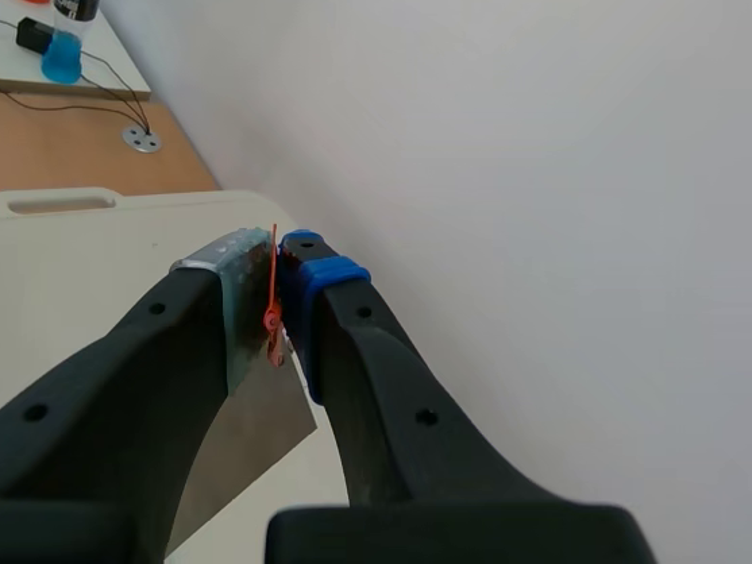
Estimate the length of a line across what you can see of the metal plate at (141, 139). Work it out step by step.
Real size ≈ 7.4 cm
Edges: (121, 133), (161, 145)
Size in pixels = √((161 − 121)² + (145 − 133)²) = 42 px
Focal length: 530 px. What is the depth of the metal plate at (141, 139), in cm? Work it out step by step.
Depth = focal length × real size / size in pixels = 530 × 7.4 / 42 = 93.4 cm
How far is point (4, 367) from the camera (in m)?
0.39
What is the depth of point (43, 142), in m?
0.86
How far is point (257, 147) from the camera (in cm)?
92.8
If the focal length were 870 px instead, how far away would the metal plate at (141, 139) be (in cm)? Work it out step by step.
Depth = focal length × real size / size in pixels = 870 × 7.4 / 42 = 153.3 cm
